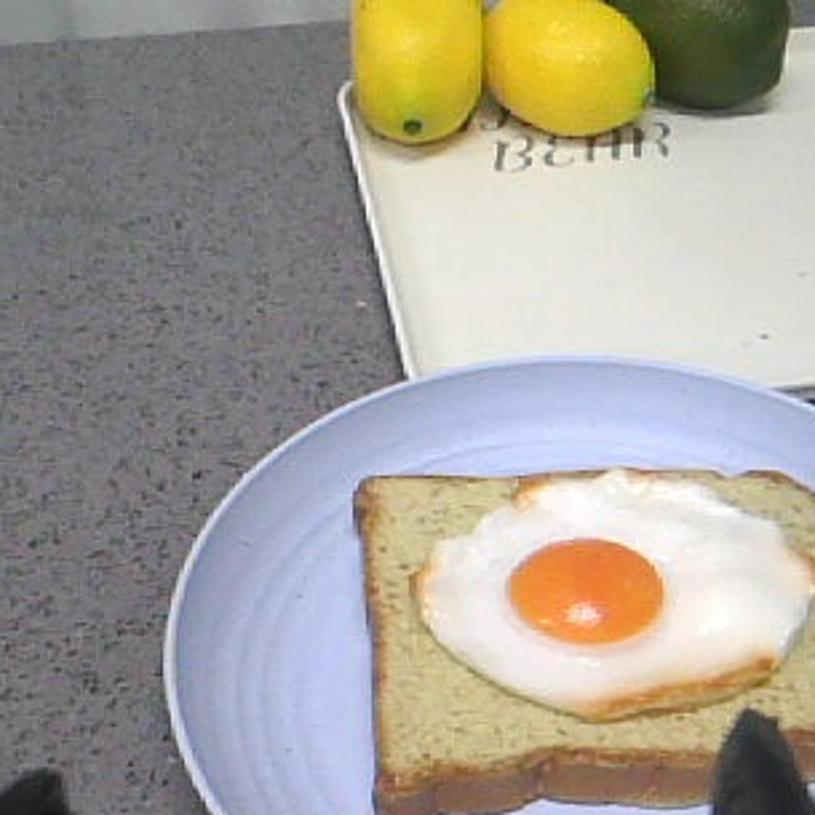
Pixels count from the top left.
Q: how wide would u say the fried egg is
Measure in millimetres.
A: 104
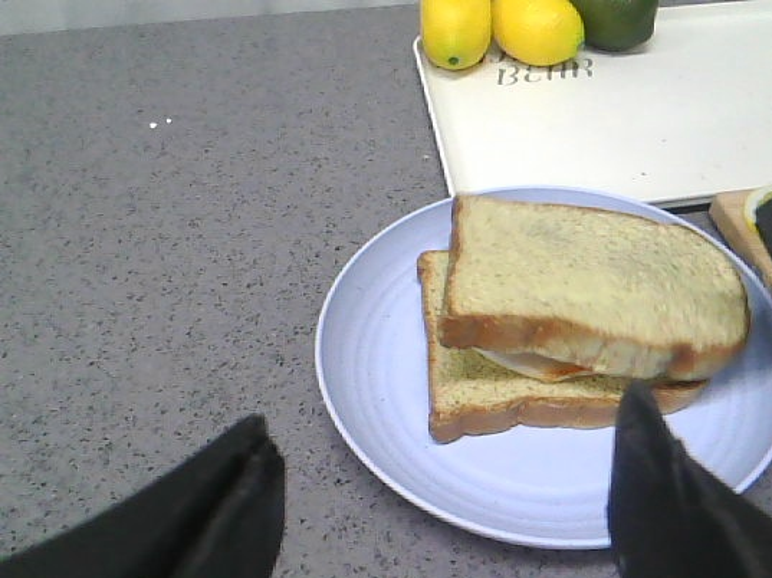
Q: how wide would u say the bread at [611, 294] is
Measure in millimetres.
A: 135
